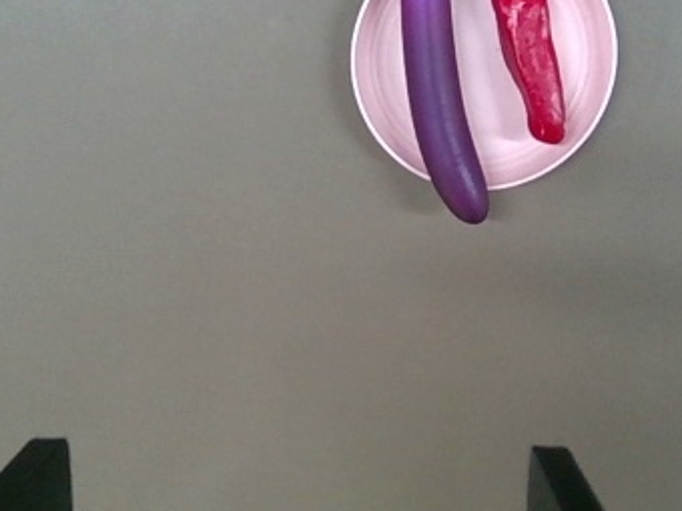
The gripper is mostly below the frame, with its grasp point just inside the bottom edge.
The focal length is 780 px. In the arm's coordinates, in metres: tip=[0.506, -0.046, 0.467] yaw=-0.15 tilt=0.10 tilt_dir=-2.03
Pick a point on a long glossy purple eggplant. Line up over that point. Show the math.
Long glossy purple eggplant: at (444, 133)
Where the gripper would land: (354, 167)
Error right in the image ≈ 0.066 m
Error up in the image ≈ 0.032 m
Image right, in the arm's axes = (cos(yaw), sin(yaw)) = (cos(-0.15), sin(-0.15)) = (0.989, -0.149)
Image up, in the arm's axes = (-sin(yaw), cos(yaw)) = (0.149, 0.989)
Move = error right * image right + error up * image up = 0.066 * (0.989, -0.149) + 0.032 * (0.149, 0.989) = (0.070, 0.022) m
Target = tip + move = (0.506, -0.046) + (0.070, 0.022) = (0.576, -0.024) m
Length of the move = sqrt(0.070^2 + 0.022^2) = 0.073 m
Lined up before the move (within 0.02 m)? 0.073 >= 0.02, so no
